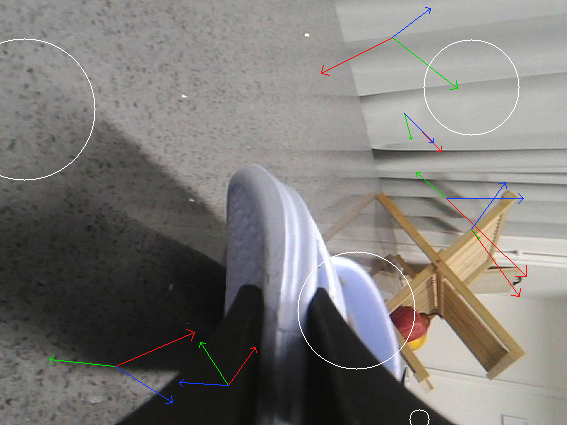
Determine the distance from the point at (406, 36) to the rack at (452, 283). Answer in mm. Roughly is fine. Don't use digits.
Four hundred seventy-seven millimetres
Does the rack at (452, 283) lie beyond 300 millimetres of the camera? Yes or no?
Yes
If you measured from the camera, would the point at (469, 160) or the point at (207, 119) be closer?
The point at (207, 119)
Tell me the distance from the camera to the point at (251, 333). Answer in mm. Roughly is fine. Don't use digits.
Eighty-eight millimetres
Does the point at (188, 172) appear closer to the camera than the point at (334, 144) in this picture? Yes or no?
Yes
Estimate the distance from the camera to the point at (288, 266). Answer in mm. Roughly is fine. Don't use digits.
One hundred one millimetres
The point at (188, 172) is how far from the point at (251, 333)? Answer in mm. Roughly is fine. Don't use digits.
One hundred eighty-five millimetres
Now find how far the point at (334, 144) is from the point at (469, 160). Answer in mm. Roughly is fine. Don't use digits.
Four hundred twenty-one millimetres
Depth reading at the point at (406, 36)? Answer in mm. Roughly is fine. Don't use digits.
Six hundred five millimetres
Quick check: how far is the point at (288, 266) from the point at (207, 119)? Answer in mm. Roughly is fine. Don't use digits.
One hundred ninety-six millimetres
